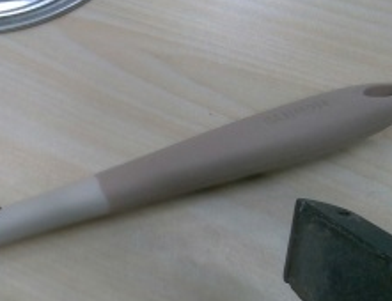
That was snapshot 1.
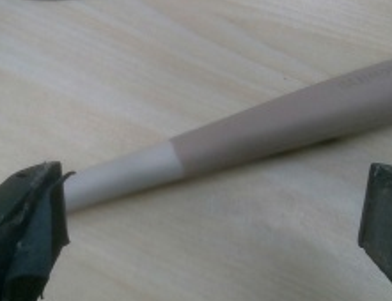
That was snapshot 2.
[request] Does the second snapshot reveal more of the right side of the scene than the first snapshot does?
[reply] no
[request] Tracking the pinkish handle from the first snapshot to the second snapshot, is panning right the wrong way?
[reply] no
